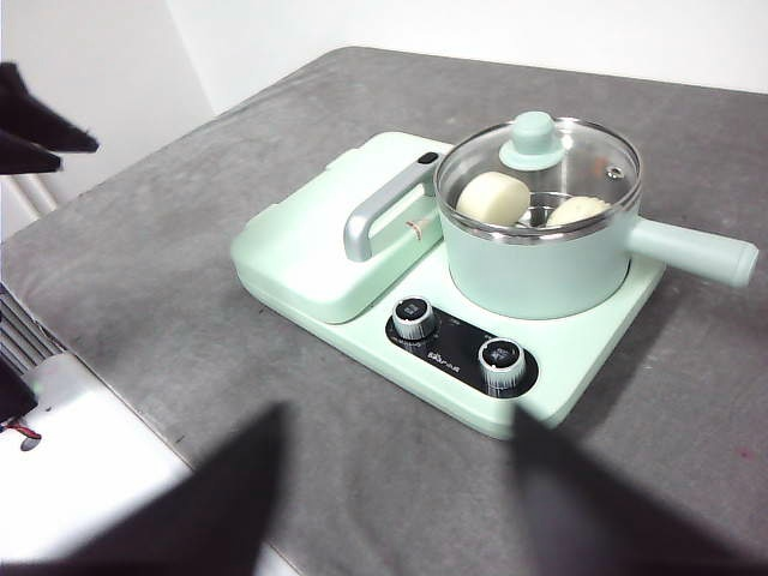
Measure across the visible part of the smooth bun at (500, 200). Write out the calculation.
Actual span ≈ 5.5 cm
Edge pixels: (465, 187), (524, 209)
Span in the image = sqrt((524 - 465)^2 + (209 - 187)^2) = 63 px
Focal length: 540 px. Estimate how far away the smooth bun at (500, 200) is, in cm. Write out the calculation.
Depth = focal length * actual span / span in the image = 540 * 5.5 / 63 = 47.1 cm
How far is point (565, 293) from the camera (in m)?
0.409
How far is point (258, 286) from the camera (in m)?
0.520
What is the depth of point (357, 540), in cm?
38.6
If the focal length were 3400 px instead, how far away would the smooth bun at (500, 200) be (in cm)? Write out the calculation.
Depth = focal length * actual span / span in the image = 3400 * 5.5 / 63 = 296.8 cm
